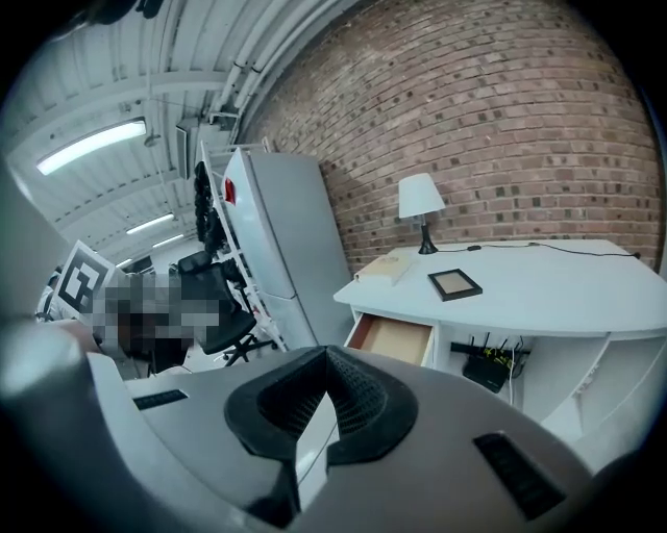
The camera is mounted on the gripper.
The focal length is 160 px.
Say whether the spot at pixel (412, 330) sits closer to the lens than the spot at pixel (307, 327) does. Yes
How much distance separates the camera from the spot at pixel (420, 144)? 618 mm
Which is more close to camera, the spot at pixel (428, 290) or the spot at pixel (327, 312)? The spot at pixel (428, 290)
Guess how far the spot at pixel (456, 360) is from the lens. 785 mm
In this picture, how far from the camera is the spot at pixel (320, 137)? 951 mm
